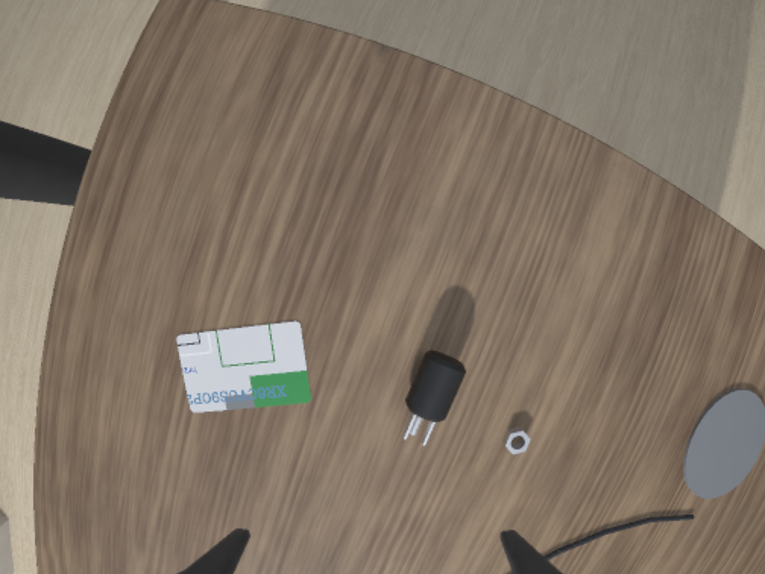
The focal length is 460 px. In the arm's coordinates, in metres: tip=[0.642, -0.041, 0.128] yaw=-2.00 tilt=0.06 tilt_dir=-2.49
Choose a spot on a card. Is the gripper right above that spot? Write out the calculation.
Card: pixel (245, 368)
Going straight down, the gripper lands at: (369, 406)
Error right in the picture ≈ -0.081 m
Error up in the picture ≈ 0.027 m
Picture right, in the arm's axes = (cos(yaw), sin(yaw)) = (cos(-2.00), sin(-2.00)) = (-0.416, -0.909)
Picture up, in the arm's axes = (-sin(yaw), cos(yaw)) = (0.909, -0.416)
Move = error right × picture right + error up × picture up = -0.081 × (-0.416, -0.909) + 0.027 × (0.909, -0.416) = (0.058, 0.062) m
Target = tip + move = (0.642, -0.041) + (0.058, 0.062) = (0.700, 0.021) m
Length of the move = √(0.058² + 0.062²) = 0.085 m
Lined up (within 0.02 m)? 0.085 ≥ 0.02, so no
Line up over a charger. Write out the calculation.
Charger: pixel (433, 391)
Going straight down, the gripper lands at: (369, 406)
Error right in the picture ≈ 0.038 m
Error up in the picture ≈ 0.020 m
Picture right, in the arm's axes = (cos(yaw), sin(yaw)) = (cos(-2.00), sin(-2.00)) = (-0.416, -0.909)
Picture up, in the arm's axes = (-sin(yaw), cos(yaw)) = (0.909, -0.416)
Move = error right × picture right + error up × picture up = 0.038 × (-0.416, -0.909) + 0.020 × (0.909, -0.416) = (0.002, -0.043) m
Target = tip + move = (0.642, -0.041) + (0.002, -0.043) = (0.644, -0.084) m
Length of the move = √(0.002² + (-0.043)²) = 0.043 m
Lined up before the move (within 0.02 m)? 0.043 ≥ 0.02, so no
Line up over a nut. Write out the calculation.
Nut: pixel (519, 445)
Going straight down, the gripper lands at: (369, 406)
Error right in the picture ≈ 0.105 m
Error up in the picture ≈ -0.031 m
Picture right, in the arm's axes = (cos(yaw), sin(yaw)) = (cos(-2.00), sin(-2.00)) = (-0.416, -0.909)
Picture up, in the arm's axes = (-sin(yaw), cos(yaw)) = (0.909, -0.416)
Move = error right × picture right + error up × picture up = 0.105 × (-0.416, -0.909) + (-0.031) × (0.909, -0.416) = (-0.072, -0.083) m
Target = tip + move = (0.642, -0.041) + (-0.072, -0.083) = (0.570, -0.124) m
Length of the move = √((-0.072)² + (-0.083)²) = 0.110 m
Lined up before the move (within 0.02 m)? 0.110 ≥ 0.02, so no
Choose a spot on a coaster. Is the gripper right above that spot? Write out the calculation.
Coaster: pixel (724, 444)
Going straight down, the gripper lands at: (369, 406)
Error right in the picture ≈ 0.306 m
Error up in the picture ≈ -0.053 m
Picture right, in the arm's axes = (cos(yaw), sin(yaw)) = (cos(-2.00), sin(-2.00)) = (-0.416, -0.909)
Picture up, in the arm's axes = (-sin(yaw), cos(yaw)) = (0.909, -0.416)
Move = error right × picture right + error up × picture up = 0.306 × (-0.416, -0.909) + (-0.053) × (0.909, -0.416) = (-0.175, -0.256) m
Target = tip + move = (0.642, -0.041) + (-0.175, -0.256) = (0.467, -0.297) m
Length of the move = √((-0.175)² + (-0.256)²) = 0.310 m
Lined up (within 0.02 m)? 0.310 ≥ 0.02, so no
